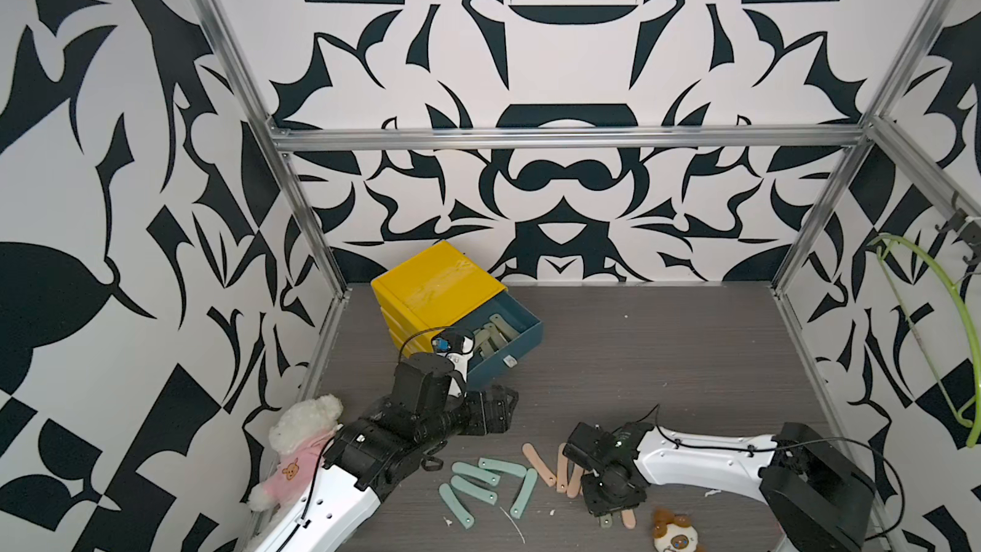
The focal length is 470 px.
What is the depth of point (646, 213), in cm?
110.7
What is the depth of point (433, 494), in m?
0.880
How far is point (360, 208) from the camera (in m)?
1.088
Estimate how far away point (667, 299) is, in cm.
122.4
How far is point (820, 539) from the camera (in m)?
0.458
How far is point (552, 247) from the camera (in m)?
1.175
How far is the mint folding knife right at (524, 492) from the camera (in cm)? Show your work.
Physical size ≈ 9.7 cm
Edge pixels: (513, 517), (534, 468)
Size in pixels = √((534 - 513)² + (517 - 468)²) = 53 px
Distance = focal length · physical size / size in pixels = 470 · 9.7 / 53 = 86.0 cm
